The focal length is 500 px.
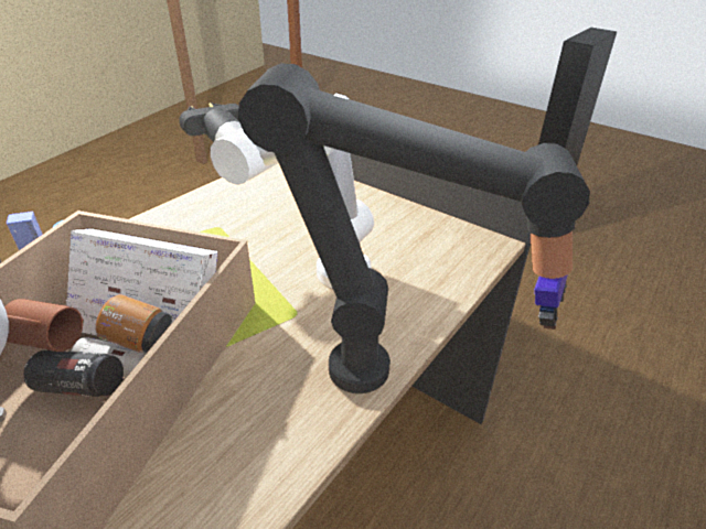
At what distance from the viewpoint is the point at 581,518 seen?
156.0 centimetres

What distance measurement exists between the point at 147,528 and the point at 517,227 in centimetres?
108.7

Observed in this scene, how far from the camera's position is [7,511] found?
59.8 centimetres

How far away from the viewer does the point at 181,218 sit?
1.446 metres

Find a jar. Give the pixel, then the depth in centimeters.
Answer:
[73,373], 86.3 centimeters

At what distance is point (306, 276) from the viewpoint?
1238 millimetres

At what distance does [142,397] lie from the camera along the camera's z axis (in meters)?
0.789

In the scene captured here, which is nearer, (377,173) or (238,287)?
(238,287)

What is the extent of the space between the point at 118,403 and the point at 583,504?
4.946 feet

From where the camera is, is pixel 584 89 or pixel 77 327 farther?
pixel 584 89

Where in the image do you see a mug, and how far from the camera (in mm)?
[38,324], 872 mm

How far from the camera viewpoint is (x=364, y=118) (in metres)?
0.672

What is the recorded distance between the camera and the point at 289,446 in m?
0.856

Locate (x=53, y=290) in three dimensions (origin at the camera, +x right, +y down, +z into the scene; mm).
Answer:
(-632, 55, 1100)

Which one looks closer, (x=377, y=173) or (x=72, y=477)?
(x=72, y=477)

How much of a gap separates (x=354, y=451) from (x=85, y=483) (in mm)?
403

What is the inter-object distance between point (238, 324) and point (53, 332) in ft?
1.095

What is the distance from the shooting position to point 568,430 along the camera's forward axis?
71.81 inches

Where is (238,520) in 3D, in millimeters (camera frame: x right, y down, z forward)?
(-169, 382, 757)
